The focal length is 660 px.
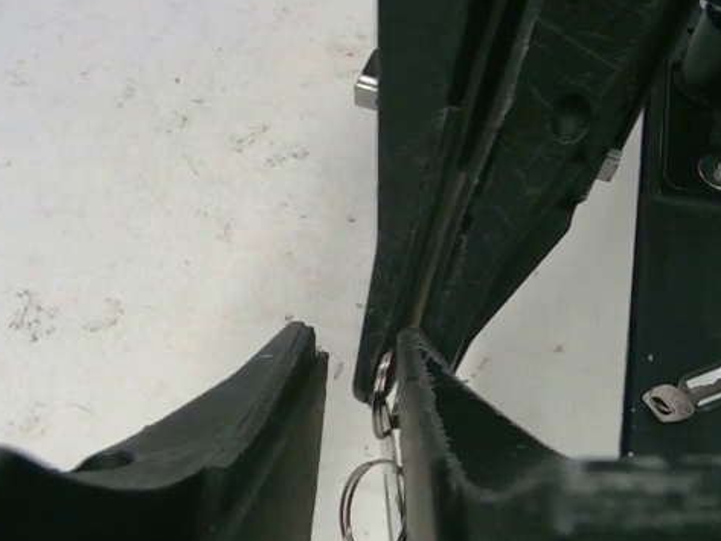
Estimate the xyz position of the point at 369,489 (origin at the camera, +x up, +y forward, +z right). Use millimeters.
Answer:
(-113, 342, 5)

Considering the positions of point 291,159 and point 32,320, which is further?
point 291,159

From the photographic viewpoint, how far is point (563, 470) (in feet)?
0.11

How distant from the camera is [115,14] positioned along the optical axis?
537 mm

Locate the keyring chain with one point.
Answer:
(372, 514)

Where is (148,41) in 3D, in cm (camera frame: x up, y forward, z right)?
(17.9, 51.8, -16.6)

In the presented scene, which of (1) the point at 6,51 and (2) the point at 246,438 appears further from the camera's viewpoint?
(1) the point at 6,51

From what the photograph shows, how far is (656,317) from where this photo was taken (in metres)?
0.38

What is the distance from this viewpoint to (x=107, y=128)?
476 millimetres

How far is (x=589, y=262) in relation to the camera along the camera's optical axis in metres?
0.40

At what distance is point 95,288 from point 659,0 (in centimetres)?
37.1

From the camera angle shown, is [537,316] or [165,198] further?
[165,198]

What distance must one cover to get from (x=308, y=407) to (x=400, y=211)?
0.154ft

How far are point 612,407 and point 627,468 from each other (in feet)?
1.15

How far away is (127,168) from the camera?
456 mm

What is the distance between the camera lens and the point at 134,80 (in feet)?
1.64

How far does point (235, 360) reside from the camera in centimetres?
38.2

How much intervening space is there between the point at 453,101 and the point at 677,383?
287mm
